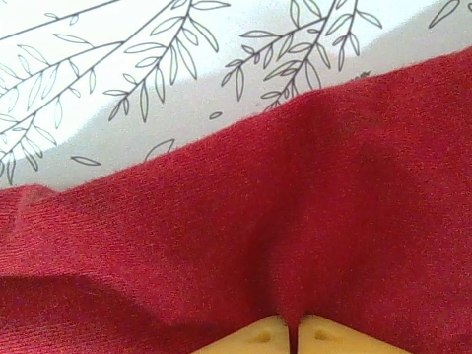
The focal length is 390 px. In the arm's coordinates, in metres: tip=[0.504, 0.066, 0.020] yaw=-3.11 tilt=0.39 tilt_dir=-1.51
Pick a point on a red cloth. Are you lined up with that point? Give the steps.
Red cloth: at (415, 205)
Spot straight below the gripper: (292, 334)
Offset right in the image ≈ 0.028 m
Offset up in the image ≈ 0.031 m
Image right, in the arm's axes = (cos(yaw), sin(yaw)) = (cos(-3.11), sin(-3.11)) = (-1.000, -0.032)
Image up, in the arm's axes = (-sin(yaw), cos(yaw)) = (0.032, -1.000)
Move = offset right * image right + offset up * image up = 0.028 * (-1.000, -0.032) + 0.031 * (0.032, -1.000) = (-0.027, -0.032) m
Target = tip + move = (0.504, 0.066) + (-0.027, -0.032) = (0.477, 0.034) m
Distance to move = sqrt((-0.027)^2 + (-0.032)^2) = 0.042 m
Lined up (within 0.02 m)? 0.042 >= 0.02, so no
